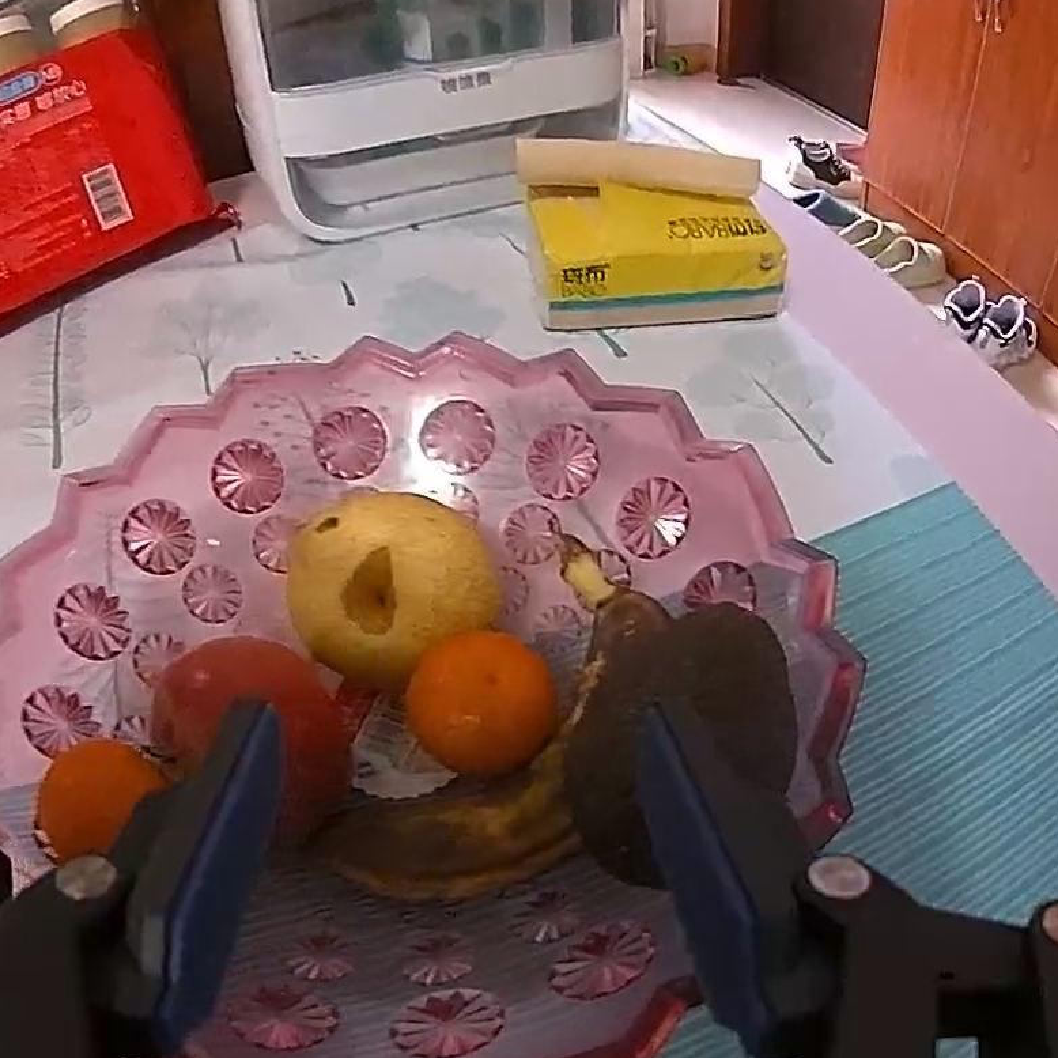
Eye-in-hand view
Okay, the pink dish at (x=369, y=1013) versus the round orange at (x=482, y=713): which one's closer to the camera?
The pink dish.

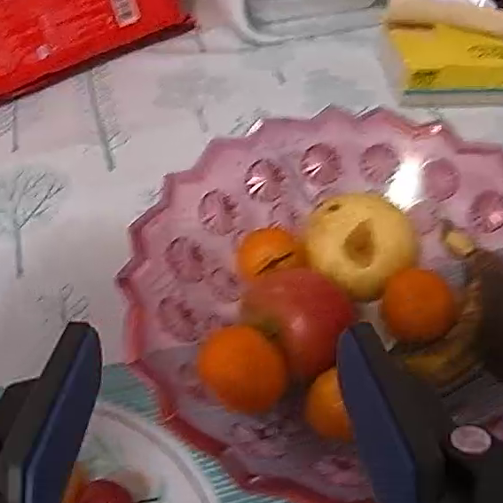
Okay, the round orange at (x=239, y=364) versus the brighter orange at (x=268, y=247): which one's closer to the camera?
The round orange.

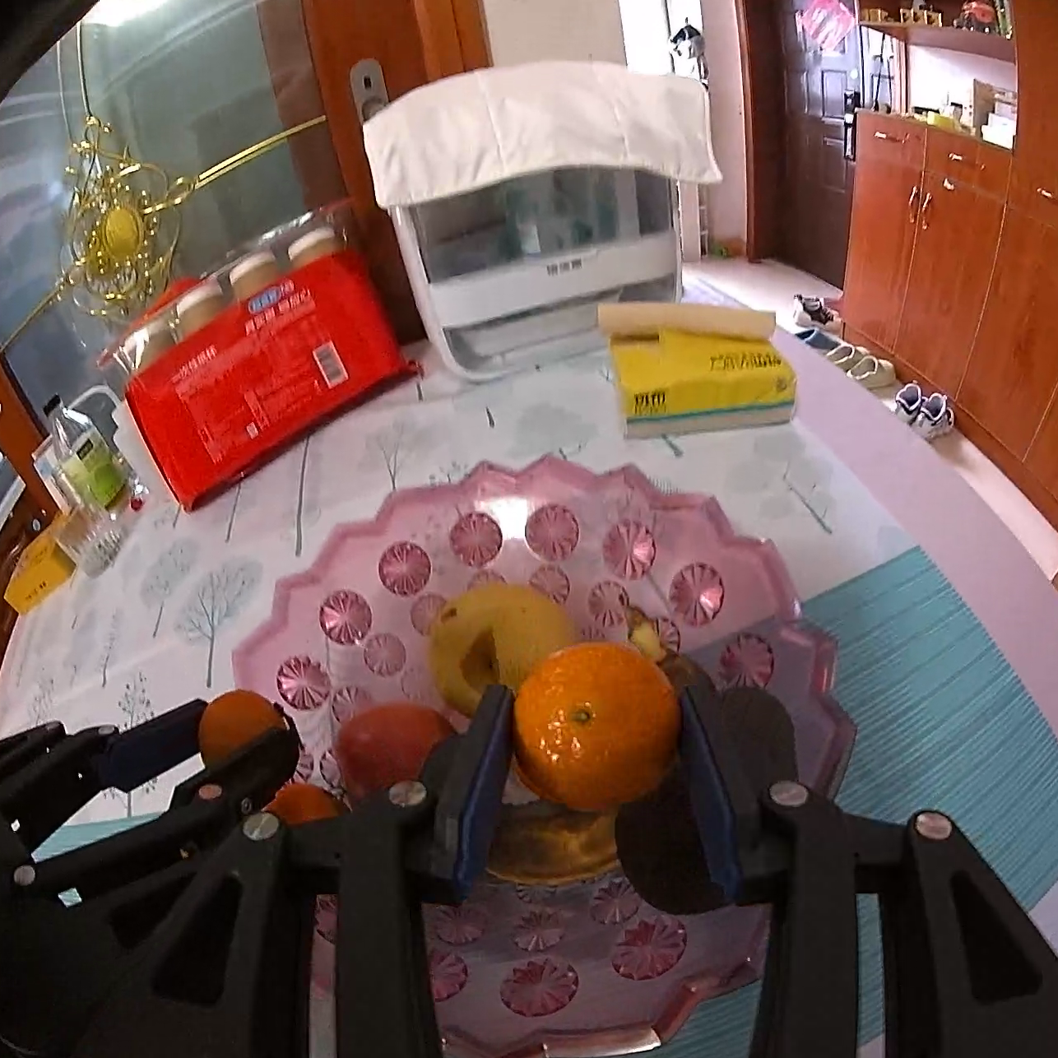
Okay, the round orange at (x=595, y=711) versus the pink dish at (x=568, y=971): which one's closer to the camera?
The round orange.

